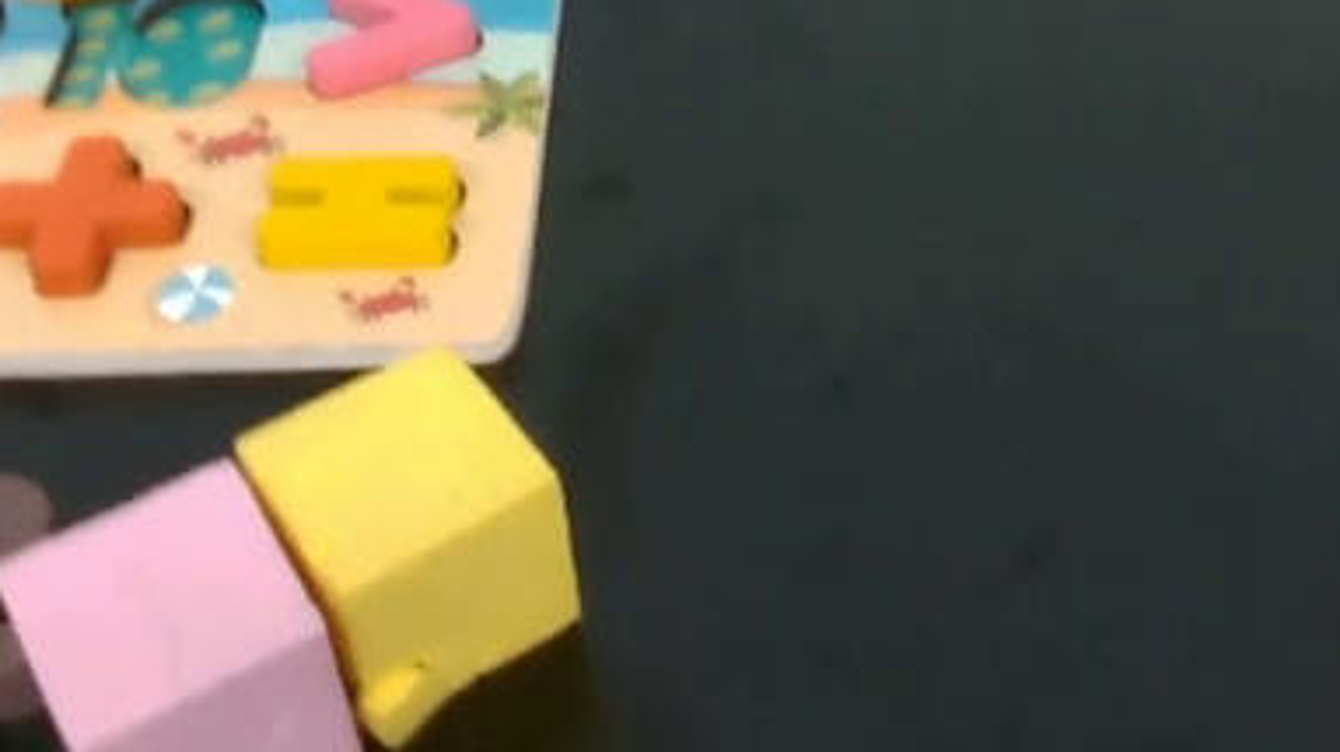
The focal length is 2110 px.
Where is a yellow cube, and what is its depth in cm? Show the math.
Pixel: (414, 501)
Edges: (356, 379), (492, 670)
Size in the image = √((492 - 356)² + (670 - 379)²) = 321 px
Physical size ≈ 4.7 cm
Depth = focal length · physical size / size in the image = 2110 · 4.7 / 321 = 30.9 cm
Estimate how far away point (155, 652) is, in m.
0.272
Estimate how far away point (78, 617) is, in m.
0.276
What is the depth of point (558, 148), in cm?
39.0
